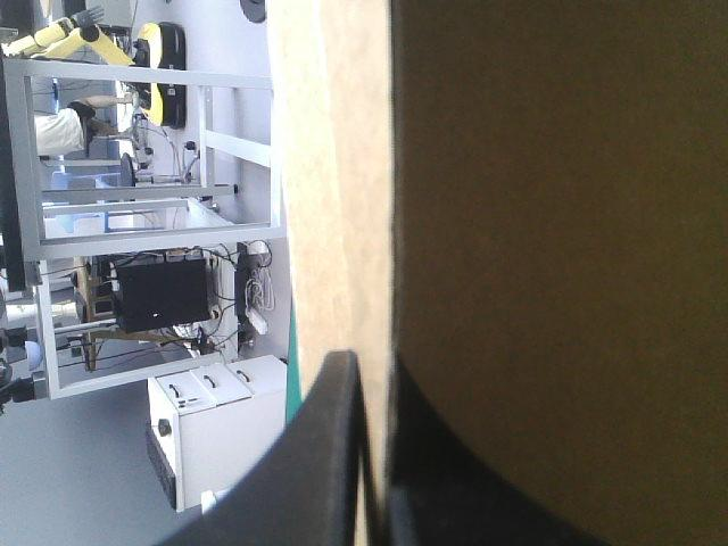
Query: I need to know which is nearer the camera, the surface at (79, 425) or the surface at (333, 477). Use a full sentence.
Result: Between the surface at (79, 425) and the surface at (333, 477), the one more in the foreground is the surface at (333, 477).
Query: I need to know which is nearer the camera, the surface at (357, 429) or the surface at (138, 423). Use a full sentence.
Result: Between the surface at (357, 429) and the surface at (138, 423), the one more in the foreground is the surface at (357, 429).
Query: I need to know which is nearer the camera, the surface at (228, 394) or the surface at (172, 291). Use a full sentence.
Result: Between the surface at (228, 394) and the surface at (172, 291), the one more in the foreground is the surface at (228, 394).
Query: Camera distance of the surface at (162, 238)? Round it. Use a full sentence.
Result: In this image, the depth of the surface at (162, 238) is roughly 168cm.
